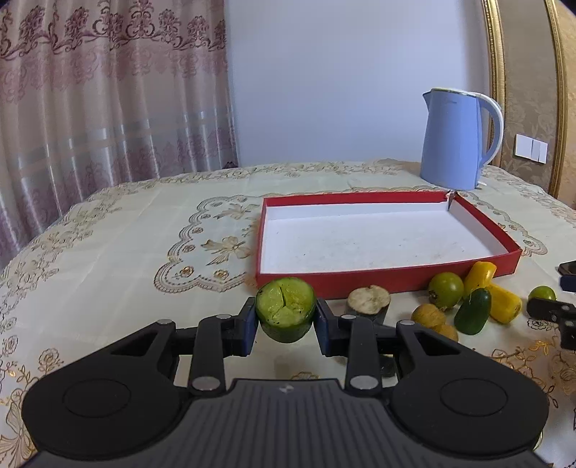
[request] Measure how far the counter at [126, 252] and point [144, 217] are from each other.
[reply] The Euclidean distance from the counter at [126, 252] to point [144, 217] measures 4.8 inches.
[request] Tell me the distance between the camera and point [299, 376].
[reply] The picture puts point [299, 376] at a depth of 6.8 inches.
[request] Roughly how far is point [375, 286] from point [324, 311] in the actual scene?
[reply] Point [324, 311] lies at a distance from point [375, 286] of about 4.2 inches.
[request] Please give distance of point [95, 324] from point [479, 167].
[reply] The real-world distance between point [95, 324] and point [479, 167] is approximately 29.3 inches.
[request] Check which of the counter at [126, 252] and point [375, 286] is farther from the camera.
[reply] Between the counter at [126, 252] and point [375, 286], the greater distance from the camera belongs to the counter at [126, 252].
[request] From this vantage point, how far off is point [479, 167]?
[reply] Point [479, 167] lies at roughly 19.4 inches from the camera.
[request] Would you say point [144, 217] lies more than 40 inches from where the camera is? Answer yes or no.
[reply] no
